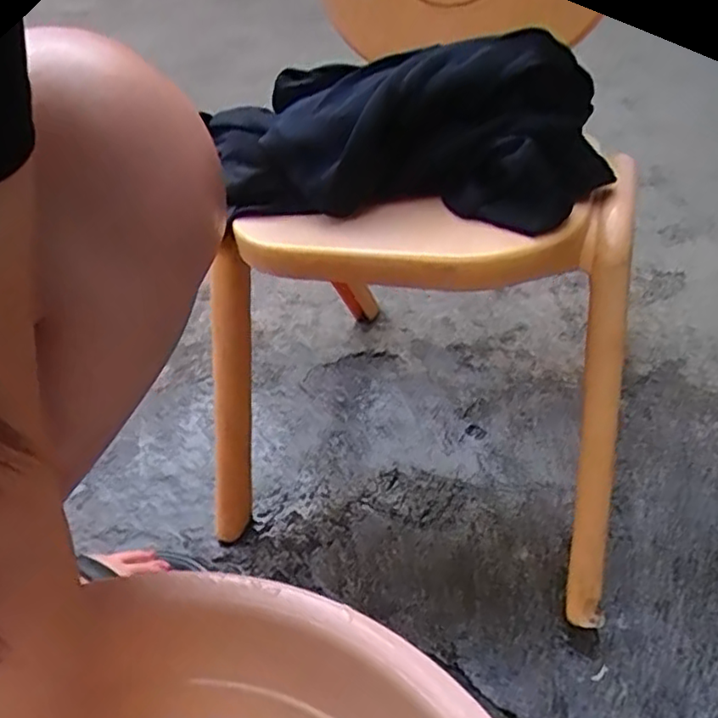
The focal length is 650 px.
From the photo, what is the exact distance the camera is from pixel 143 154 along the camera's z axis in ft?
1.011

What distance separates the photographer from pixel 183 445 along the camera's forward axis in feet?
2.309

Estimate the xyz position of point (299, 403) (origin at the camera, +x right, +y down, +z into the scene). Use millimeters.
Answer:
(-69, 52, 760)

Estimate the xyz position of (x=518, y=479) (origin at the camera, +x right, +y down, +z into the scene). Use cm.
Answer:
(16.0, 12.1, 65.6)

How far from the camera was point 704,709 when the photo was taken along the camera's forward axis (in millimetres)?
475

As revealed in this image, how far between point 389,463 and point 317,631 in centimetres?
29.1

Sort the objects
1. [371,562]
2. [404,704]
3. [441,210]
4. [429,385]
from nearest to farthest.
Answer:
[404,704], [441,210], [371,562], [429,385]

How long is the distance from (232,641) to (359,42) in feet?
1.765

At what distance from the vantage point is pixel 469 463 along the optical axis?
688mm

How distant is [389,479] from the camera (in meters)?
0.670

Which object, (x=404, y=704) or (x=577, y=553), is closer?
(x=404, y=704)

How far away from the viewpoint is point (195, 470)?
2.249 ft

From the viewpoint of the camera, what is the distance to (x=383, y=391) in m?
0.765

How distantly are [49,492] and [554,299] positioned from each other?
680 mm

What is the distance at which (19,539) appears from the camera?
28.7 cm

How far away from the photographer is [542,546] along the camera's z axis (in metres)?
0.592

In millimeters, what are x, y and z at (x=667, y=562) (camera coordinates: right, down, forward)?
(260, 172, 553)

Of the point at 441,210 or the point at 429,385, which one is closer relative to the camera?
the point at 441,210

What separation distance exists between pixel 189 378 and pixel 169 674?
41.9cm

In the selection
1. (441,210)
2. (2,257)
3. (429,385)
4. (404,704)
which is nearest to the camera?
(2,257)

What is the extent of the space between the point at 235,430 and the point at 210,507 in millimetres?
108

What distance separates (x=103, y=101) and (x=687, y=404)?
1.978 ft

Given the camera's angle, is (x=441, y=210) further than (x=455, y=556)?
No
